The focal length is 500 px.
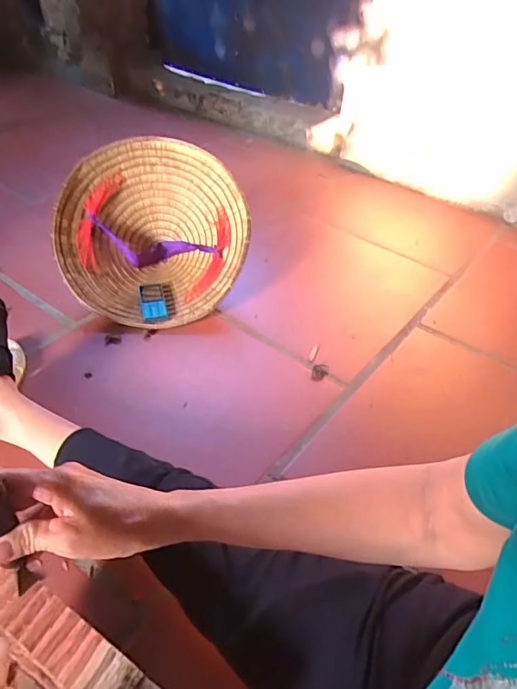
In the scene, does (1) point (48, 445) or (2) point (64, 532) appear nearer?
(2) point (64, 532)

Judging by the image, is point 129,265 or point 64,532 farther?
point 129,265

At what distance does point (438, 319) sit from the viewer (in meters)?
1.125

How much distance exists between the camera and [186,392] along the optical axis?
0.904 meters

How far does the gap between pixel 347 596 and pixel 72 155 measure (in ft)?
5.054

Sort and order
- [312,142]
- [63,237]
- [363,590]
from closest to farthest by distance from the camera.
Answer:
[363,590], [63,237], [312,142]

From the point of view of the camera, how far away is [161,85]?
1.948 metres

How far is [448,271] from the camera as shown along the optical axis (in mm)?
1274

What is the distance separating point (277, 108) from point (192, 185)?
968mm

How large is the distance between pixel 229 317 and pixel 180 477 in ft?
1.619

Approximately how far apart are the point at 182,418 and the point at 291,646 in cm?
45.6

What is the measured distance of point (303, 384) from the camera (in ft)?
3.115

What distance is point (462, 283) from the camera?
1231mm

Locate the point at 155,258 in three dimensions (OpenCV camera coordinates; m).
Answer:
(-0.235, -0.197, 1.148)

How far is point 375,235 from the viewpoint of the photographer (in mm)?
1359

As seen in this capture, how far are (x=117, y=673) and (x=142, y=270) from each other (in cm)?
86.8

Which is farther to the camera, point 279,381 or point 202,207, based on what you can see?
point 202,207

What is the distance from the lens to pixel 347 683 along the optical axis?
1.415 ft

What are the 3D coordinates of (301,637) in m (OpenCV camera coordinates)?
(0.039, 0.269, 0.463)

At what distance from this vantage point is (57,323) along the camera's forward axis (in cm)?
102.7

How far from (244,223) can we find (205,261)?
122 mm

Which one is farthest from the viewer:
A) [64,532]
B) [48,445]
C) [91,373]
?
[91,373]

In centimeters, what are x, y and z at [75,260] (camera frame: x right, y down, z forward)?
(-36.9, -16.9, 101.9)
